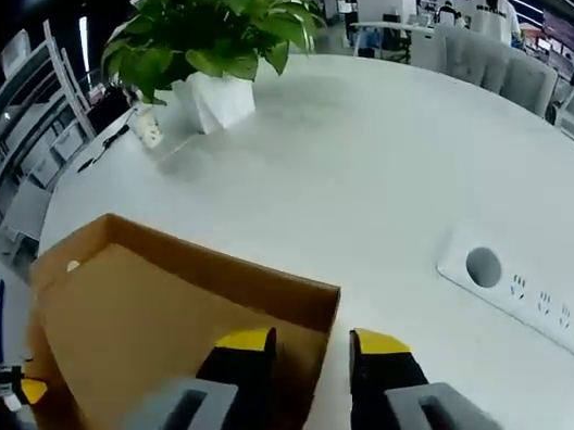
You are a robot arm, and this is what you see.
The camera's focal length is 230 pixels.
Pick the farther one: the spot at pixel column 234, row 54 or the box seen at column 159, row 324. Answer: spot at pixel column 234, row 54
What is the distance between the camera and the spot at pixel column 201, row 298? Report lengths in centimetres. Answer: 17.7
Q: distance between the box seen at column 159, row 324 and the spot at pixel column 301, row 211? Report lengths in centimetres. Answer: 17.7
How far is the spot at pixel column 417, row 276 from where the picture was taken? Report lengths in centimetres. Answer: 16.1
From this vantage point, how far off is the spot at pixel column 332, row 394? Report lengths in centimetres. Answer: 12.1
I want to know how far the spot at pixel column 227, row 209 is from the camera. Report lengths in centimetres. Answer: 25.9
